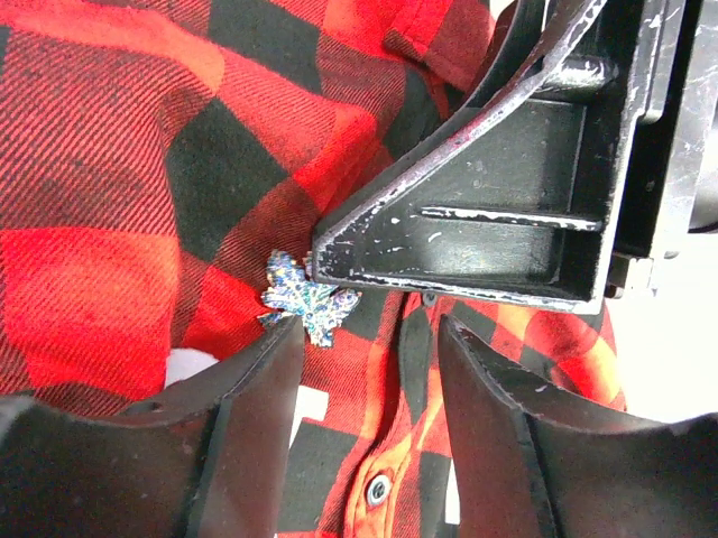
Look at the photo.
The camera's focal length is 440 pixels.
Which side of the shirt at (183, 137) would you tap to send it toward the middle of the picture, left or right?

Left

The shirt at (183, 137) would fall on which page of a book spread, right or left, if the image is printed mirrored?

Right

